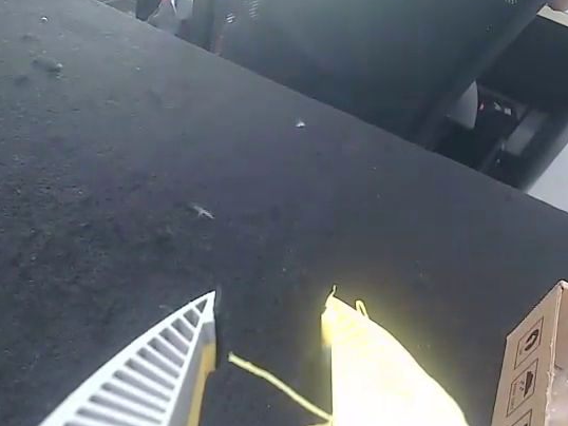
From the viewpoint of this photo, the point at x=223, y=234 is 0.286 m away.
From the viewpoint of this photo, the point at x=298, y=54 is 0.622 m away.
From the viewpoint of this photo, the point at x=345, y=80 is 0.619 m away.
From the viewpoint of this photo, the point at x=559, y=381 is 0.264 m away.
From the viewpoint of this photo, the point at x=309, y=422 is 0.215 m away.
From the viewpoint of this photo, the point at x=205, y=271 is 0.262 m away.
